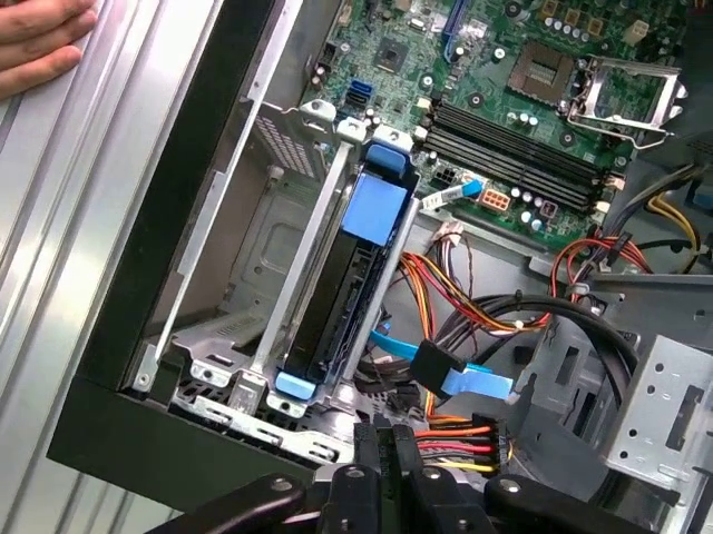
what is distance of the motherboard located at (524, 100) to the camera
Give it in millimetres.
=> 331 millimeters
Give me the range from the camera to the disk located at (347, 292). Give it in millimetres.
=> 195 millimeters
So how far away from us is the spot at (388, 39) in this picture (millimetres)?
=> 329 millimeters
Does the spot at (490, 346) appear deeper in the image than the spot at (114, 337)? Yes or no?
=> Yes
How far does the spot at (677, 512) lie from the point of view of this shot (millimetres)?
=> 188 millimeters
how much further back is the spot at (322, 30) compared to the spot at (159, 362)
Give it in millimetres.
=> 135 millimeters
